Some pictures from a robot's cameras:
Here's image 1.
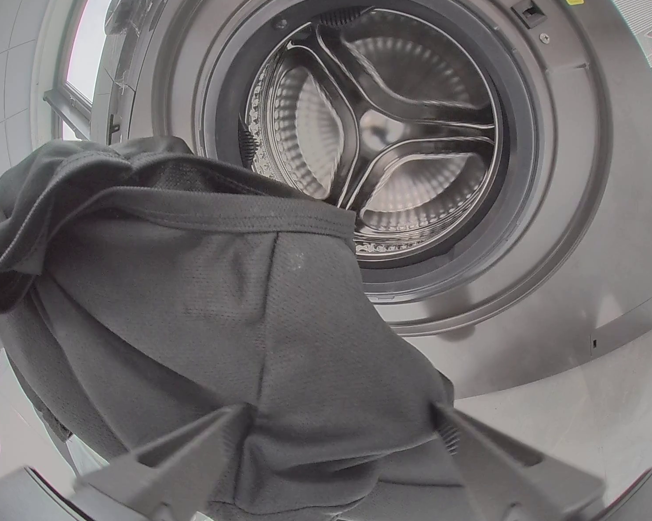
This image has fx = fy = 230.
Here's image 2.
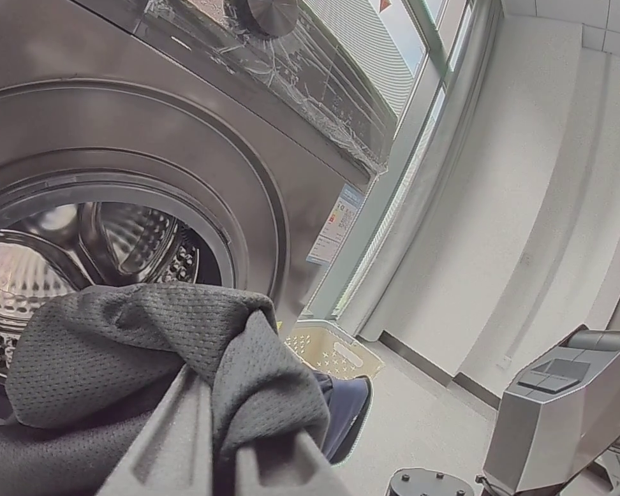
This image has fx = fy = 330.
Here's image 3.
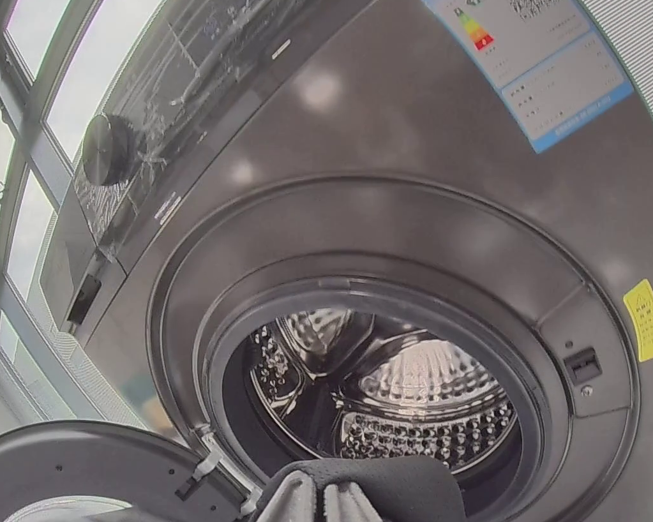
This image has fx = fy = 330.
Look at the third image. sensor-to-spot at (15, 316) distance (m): 1.936
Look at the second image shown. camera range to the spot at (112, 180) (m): 0.207
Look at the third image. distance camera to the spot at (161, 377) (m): 0.330
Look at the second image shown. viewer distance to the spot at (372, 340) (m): 2.488
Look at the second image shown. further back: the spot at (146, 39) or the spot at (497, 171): spot at (497, 171)
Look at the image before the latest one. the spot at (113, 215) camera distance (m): 0.497
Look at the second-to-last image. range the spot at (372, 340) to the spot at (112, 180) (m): 2.467
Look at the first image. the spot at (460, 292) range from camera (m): 0.241
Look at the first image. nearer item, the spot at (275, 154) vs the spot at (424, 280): spot at (424, 280)
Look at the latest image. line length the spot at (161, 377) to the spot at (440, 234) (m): 0.320
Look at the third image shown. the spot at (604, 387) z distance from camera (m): 0.177
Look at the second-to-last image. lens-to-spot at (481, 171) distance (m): 2.322
